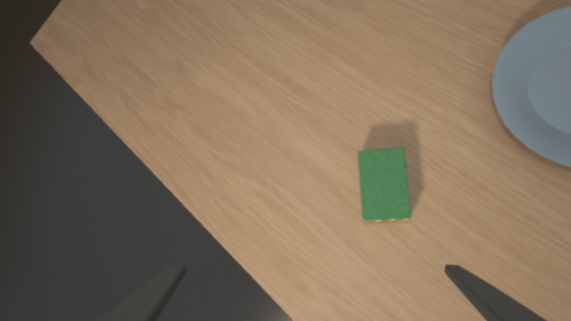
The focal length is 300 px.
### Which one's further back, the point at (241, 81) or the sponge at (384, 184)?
The point at (241, 81) lies farther out.

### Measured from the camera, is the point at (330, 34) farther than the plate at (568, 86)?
Yes

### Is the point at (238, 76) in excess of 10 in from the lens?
Yes

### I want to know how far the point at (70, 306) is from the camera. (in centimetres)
It's 143.2 cm away.

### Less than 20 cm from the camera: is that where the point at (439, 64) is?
No

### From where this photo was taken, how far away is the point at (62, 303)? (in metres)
That's 1.451 m.

